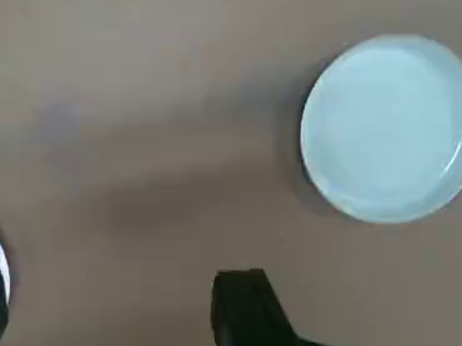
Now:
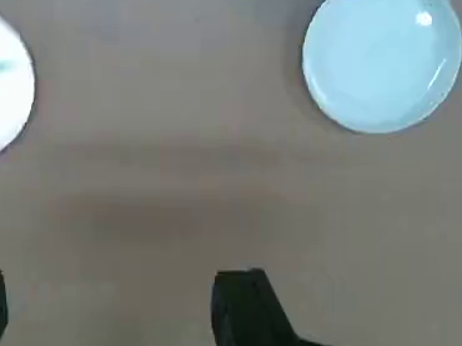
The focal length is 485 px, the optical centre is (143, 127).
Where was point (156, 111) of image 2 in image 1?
[152, 254]
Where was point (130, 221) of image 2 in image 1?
out of view
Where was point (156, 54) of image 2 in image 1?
[136, 191]
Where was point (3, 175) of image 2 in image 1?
out of view
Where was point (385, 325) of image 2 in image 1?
out of view
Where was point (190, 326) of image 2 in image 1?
out of view
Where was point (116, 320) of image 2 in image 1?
out of view
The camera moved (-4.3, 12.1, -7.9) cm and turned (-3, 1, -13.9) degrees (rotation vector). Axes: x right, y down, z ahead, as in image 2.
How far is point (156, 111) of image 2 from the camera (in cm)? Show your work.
Same point in image 1: (152, 254)
Lens distortion: small
Corrected for the turn = (152, 254) rotated by (3, -1, 13.9) degrees = (116, 225)
Parallax in y = 225 - 111 = 114 px
Pixels from centre = 225 - 127 = 98 px
Depth = (focal length * move down - pixels from centre * move ahead) / parallax = (485 * 12.1 - 98 * (-7.9)) / 114 = (5868.5 - (-774.2)) / 114 = 6642.7 / 114 = 58.3 cm
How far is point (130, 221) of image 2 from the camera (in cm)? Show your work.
Same point in image 1: out of view, so can't triangulate
Depth by eye ~ 60.3 cm
